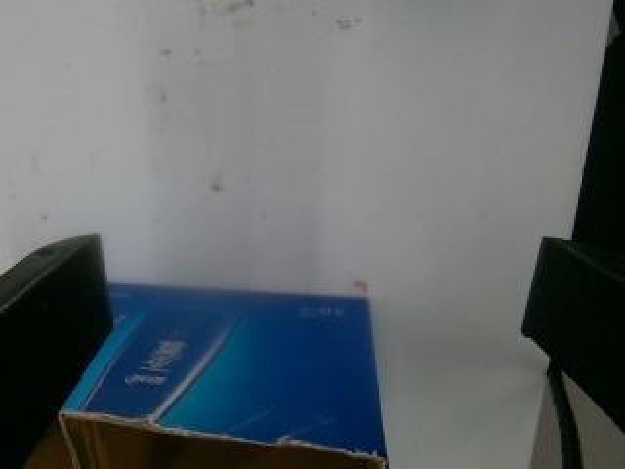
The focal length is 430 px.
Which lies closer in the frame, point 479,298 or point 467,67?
point 467,67

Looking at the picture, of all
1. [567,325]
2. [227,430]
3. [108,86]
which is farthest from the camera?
[108,86]

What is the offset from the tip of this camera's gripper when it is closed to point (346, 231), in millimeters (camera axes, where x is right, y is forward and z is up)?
(26, 210, 10)

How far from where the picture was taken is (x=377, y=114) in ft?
0.979

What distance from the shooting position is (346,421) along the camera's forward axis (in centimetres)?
20.1

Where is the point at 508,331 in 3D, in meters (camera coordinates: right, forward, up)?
(0.149, 0.339, -0.074)

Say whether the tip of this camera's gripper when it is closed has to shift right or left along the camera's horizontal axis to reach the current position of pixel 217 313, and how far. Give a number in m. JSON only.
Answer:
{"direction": "left", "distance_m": 0.068}

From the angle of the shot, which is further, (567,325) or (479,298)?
(479,298)

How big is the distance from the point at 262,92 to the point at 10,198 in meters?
0.234

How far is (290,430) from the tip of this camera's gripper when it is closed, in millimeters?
113

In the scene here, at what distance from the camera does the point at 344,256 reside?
0.329 meters

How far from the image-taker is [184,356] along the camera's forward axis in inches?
9.63

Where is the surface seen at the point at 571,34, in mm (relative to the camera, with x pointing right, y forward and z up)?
(160, 278, 125)

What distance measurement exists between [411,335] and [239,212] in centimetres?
16.7

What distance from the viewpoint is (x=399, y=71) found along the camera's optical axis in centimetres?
29.0

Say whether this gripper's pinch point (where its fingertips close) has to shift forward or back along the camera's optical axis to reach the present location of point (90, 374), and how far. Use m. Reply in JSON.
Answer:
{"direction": "forward", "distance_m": 0.107}

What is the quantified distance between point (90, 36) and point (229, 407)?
0.905 ft

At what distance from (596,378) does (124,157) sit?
0.322 metres

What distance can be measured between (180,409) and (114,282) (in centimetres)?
19.1

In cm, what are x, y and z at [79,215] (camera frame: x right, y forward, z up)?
(-19.4, 33.6, 1.6)

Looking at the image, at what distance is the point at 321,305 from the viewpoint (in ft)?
1.054

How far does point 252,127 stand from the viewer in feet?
1.006

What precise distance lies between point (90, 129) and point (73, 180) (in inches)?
1.79

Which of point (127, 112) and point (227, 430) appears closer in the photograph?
point (227, 430)

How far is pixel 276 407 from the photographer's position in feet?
0.675

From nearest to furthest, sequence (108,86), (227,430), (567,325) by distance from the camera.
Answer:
(567,325) < (227,430) < (108,86)

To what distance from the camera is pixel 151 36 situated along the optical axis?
293 millimetres
